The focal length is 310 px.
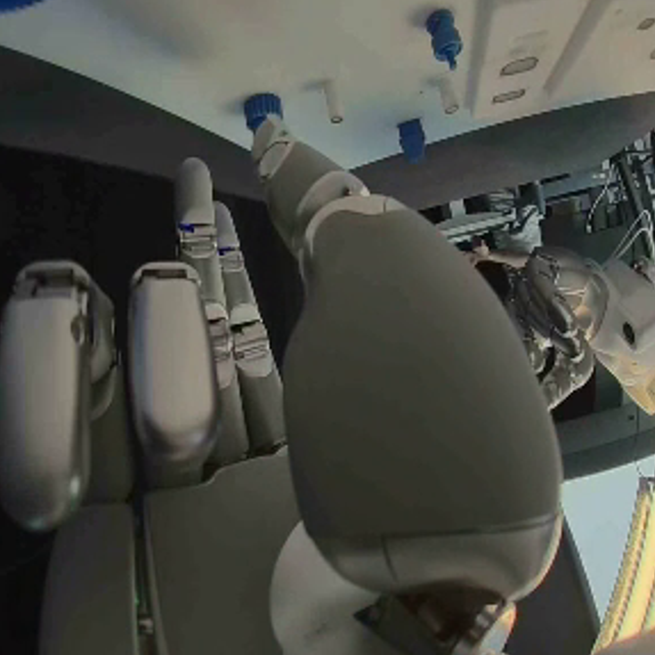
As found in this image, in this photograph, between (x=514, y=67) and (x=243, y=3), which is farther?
(x=514, y=67)

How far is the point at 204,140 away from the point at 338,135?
0.331ft

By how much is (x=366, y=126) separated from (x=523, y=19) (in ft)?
0.426

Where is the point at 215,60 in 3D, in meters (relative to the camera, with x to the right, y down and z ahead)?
(-0.048, -0.093, 0.106)

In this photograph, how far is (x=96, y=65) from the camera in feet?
0.268

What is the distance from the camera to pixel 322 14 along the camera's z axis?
9.7 centimetres

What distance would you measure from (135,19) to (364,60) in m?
0.109

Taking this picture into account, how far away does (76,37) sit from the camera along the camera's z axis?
0.214ft

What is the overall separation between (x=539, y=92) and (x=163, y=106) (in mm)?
257

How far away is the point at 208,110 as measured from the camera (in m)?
0.141

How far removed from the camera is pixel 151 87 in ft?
0.355

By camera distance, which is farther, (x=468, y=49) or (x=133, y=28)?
(x=468, y=49)

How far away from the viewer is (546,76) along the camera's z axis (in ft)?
0.484

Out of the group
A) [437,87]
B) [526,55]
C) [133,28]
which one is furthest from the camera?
[437,87]

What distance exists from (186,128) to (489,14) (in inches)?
7.02

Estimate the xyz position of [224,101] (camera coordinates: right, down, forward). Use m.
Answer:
(-0.054, -0.095, 0.138)

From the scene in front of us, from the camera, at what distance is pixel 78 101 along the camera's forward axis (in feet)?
0.323

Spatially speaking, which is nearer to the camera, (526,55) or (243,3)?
(243,3)

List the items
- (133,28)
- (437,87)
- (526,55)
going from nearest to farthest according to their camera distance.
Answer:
(133,28)
(526,55)
(437,87)

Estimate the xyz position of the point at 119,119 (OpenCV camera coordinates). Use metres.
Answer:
(-0.115, -0.090, 0.128)

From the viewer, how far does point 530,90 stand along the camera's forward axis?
0.164 metres

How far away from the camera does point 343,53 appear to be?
12.4 cm

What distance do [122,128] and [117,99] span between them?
3.0cm
